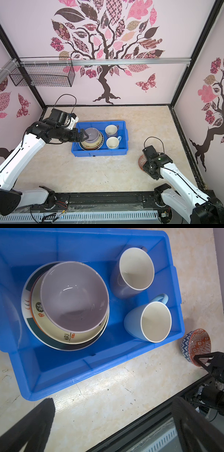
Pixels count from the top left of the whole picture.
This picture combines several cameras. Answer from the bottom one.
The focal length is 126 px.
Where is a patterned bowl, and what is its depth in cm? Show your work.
Location: (196, 342)
Edge pixels: (186, 359), (206, 331)
Apparent span = √((206 - 186)² + (359 - 331)²) = 34 px
Actual span ≈ 11.3 cm
Depth = focal length · actual span / apparent span = 126 · 11.3 / 34 = 41.9 cm
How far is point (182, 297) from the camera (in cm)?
46.5
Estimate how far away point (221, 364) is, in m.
0.35
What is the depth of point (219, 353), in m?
0.38
